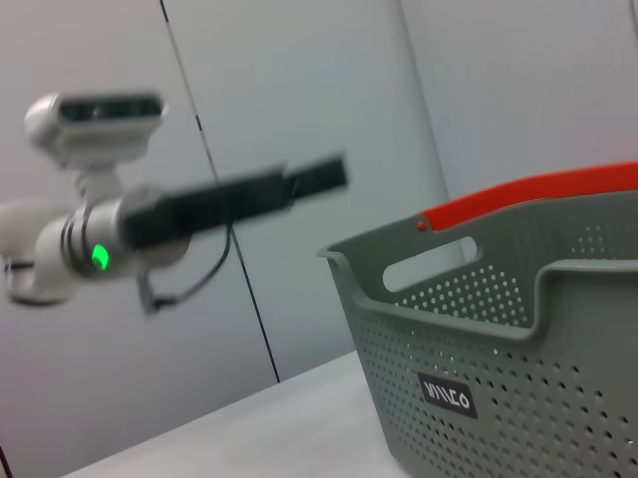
true distance the surface at (172, 397) to the surface at (262, 29):
53.4 centimetres.
true distance the surface at (484, 22) to the surface at (242, 338):
53.1 centimetres.
true distance the surface at (380, 246) to the surface at (486, 73):
32.2 centimetres.
